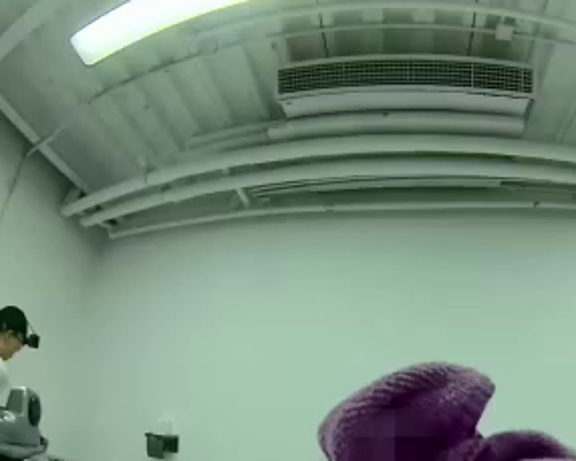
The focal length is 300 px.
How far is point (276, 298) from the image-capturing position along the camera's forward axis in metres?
1.850

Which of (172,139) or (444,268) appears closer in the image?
(444,268)

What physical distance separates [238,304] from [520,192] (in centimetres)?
194.1

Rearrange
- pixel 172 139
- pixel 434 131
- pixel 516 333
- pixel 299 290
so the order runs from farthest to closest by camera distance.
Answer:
pixel 172 139 > pixel 299 290 > pixel 434 131 > pixel 516 333

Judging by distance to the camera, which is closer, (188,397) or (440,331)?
(440,331)

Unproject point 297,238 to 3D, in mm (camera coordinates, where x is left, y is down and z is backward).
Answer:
(-55, 50, -2055)

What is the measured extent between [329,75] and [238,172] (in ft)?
2.572

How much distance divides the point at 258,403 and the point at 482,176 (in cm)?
184.8

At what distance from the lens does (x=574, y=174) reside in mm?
1316

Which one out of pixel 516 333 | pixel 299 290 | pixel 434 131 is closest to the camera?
pixel 516 333

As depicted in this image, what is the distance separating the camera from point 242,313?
188.1 cm

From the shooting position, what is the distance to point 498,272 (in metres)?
1.464

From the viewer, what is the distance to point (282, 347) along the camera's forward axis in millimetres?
1662

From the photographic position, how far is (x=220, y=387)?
1665mm

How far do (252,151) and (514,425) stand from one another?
2026 millimetres

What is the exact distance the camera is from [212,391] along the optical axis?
1670 millimetres

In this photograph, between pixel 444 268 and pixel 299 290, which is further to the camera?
pixel 299 290

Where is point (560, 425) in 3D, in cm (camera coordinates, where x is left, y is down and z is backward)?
(-128.5, 90.8, -86.5)

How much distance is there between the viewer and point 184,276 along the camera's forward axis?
221.3 centimetres

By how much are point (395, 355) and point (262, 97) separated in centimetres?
170.0

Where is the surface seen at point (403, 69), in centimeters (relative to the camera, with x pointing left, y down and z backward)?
(-49.1, -81.6, -145.0)

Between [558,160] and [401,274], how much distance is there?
43.92 inches

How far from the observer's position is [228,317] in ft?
6.240
